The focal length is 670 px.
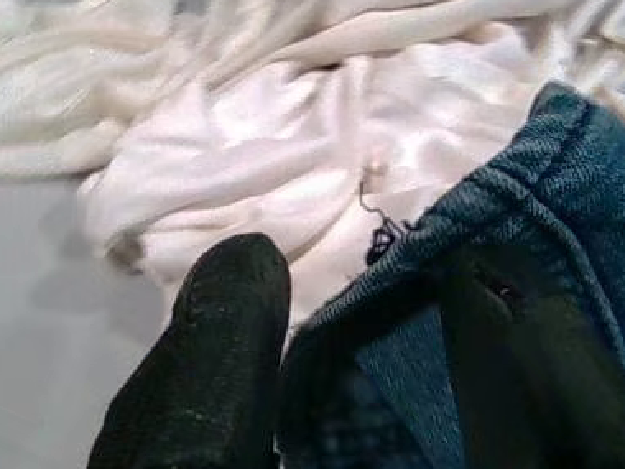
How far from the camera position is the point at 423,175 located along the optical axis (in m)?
0.24

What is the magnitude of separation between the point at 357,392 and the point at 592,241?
0.04 metres

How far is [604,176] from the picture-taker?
0.10 m

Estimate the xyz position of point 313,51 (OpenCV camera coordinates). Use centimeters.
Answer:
(0.0, -7.7, 28.0)

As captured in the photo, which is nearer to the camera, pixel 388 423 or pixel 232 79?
pixel 388 423

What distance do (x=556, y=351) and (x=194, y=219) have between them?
0.539 feet

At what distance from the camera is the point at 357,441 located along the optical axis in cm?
11.7

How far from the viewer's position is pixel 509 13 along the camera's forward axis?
29.6cm

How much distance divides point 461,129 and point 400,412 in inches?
6.13

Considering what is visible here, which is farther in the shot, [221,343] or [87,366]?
[87,366]

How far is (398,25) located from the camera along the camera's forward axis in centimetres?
28.5

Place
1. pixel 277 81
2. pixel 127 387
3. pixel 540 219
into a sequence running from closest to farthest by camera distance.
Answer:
1. pixel 127 387
2. pixel 540 219
3. pixel 277 81

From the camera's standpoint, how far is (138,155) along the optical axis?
23.0cm

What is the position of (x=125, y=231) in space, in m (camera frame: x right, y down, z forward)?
(-0.061, -0.001, 0.219)

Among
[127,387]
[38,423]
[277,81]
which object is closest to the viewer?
[127,387]

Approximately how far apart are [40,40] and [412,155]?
20.3cm

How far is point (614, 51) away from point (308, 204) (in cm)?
16.4

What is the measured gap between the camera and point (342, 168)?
24.0 centimetres

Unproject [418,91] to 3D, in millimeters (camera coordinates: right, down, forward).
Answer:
(41, -56, 259)

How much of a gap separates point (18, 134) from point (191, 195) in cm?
11.4

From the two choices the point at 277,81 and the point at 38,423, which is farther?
the point at 277,81

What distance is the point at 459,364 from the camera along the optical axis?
92 millimetres

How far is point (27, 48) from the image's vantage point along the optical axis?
1.058 ft
